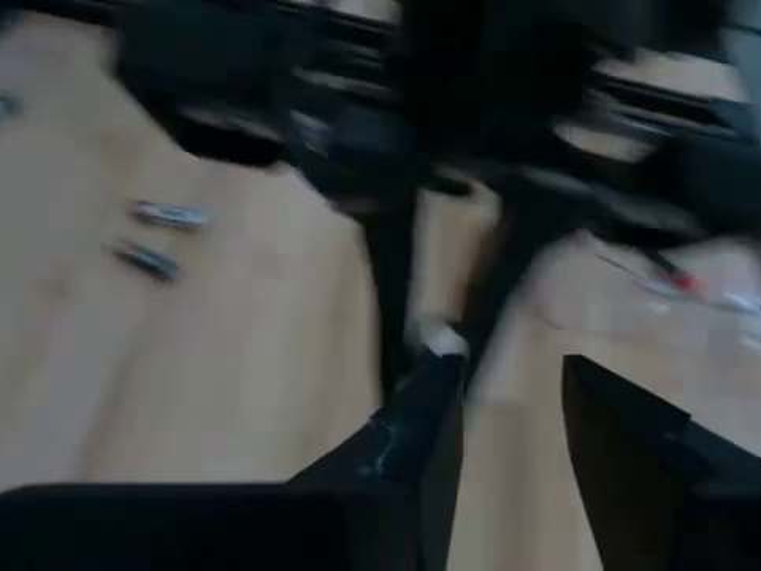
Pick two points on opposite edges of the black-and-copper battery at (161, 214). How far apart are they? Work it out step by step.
Physical span ≈ 6.0 cm
Edges: (128, 209), (208, 222)
Span in pixels = √((208 − 128)² + (222 − 209)²) = 81 px
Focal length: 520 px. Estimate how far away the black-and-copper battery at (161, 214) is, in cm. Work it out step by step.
Distance from the camera = focal length × physical span / span in pixels = 520 × 6.0 / 81 = 38.5 cm
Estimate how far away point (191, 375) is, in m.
0.331
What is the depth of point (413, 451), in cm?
6.6
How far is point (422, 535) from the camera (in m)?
0.065
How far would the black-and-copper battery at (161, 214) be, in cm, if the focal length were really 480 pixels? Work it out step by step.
Distance from the camera = focal length × physical span / span in pixels = 480 × 6.0 / 81 = 35.6 cm
